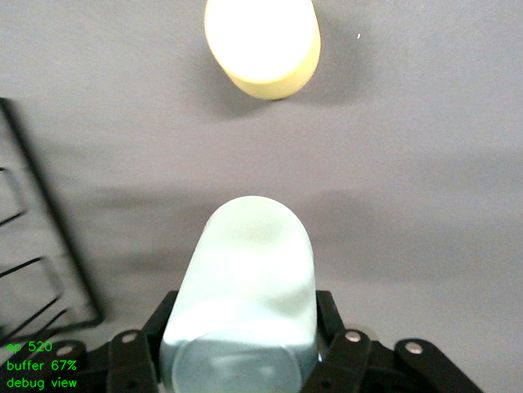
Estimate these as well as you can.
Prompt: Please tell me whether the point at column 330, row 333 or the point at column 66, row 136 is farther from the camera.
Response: The point at column 66, row 136

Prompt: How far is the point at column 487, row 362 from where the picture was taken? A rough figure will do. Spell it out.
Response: Thirty-two centimetres

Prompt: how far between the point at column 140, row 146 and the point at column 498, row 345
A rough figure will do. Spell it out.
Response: Thirty-nine centimetres

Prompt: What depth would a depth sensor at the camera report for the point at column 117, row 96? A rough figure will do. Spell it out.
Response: Twenty-six centimetres

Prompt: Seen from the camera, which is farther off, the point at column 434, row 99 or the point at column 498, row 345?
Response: The point at column 498, row 345

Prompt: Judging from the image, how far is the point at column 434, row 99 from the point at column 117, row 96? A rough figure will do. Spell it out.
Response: Twenty-five centimetres

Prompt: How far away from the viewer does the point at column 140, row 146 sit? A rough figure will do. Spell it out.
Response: Twenty-seven centimetres

